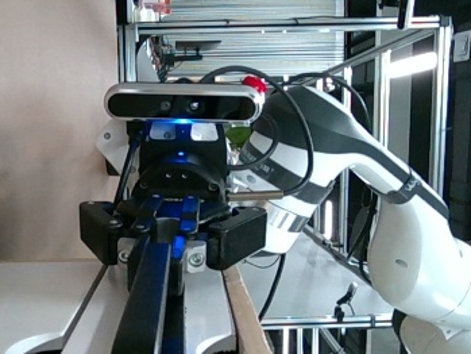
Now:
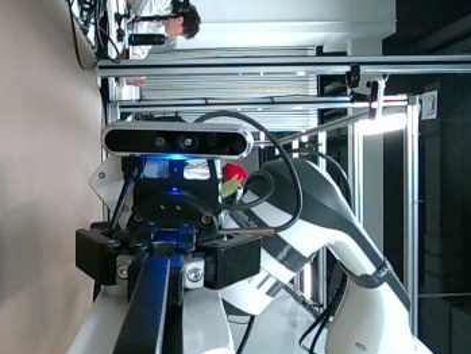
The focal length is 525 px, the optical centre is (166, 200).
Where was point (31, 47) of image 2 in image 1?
out of view
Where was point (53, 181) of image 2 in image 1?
[64, 55]
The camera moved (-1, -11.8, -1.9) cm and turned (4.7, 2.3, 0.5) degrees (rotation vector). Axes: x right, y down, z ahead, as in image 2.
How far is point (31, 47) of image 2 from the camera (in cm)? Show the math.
In image 1: out of view, so can't triangulate
Estimated depth ≈ 66.9 cm
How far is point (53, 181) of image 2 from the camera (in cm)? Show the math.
In image 1: (64, 55)
Lens distortion: small
Without the rotation = (64, 55) rotated by (-4.7, -2.3, -0.5) degrees = (43, 100)
Parallax in y = 100 - 181 = -81 px
Pixels from centre = 100 - 200 = -100 px
Depth = (focal length × move down - pixels from centre × move ahead) / parallax = (525 × (-11.8) - (-100) × (-1.9)) / (-81) = (-6195 - 190) / (-81) = -6385 / (-81) = 78.8 cm
